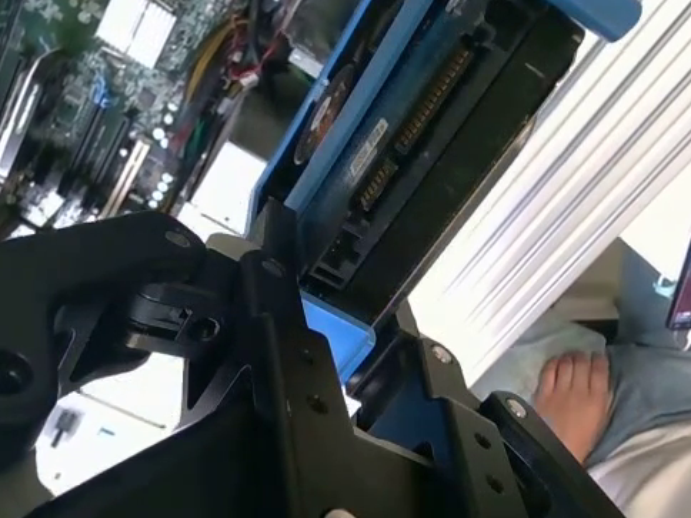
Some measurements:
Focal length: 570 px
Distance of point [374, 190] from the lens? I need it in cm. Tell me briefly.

Maybe 11.6 cm.

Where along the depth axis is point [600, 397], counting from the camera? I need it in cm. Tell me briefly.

Roughly 81.2 cm.

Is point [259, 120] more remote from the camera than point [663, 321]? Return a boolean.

False

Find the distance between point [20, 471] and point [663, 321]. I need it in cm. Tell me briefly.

Looks like 82.9 cm.

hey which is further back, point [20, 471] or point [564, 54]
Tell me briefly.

The farther one is point [564, 54].

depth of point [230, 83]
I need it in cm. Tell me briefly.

About 41.6 cm.

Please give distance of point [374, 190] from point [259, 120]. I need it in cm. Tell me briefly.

Estimated: 26.2 cm.

